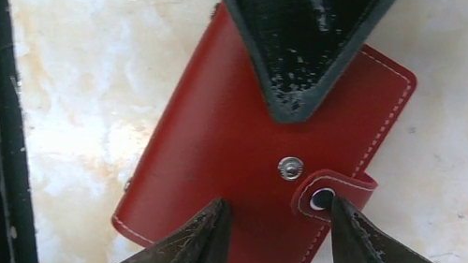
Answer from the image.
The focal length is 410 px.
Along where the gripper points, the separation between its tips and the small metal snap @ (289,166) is 1.0 centimetres.
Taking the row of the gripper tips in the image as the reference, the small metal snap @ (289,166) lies above it.
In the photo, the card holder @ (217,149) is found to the left of the gripper.
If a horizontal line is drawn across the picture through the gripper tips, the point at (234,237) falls below it.
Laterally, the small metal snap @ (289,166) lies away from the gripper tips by 0.3 centimetres to the right.
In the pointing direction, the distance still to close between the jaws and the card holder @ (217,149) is 1.4 centimetres.
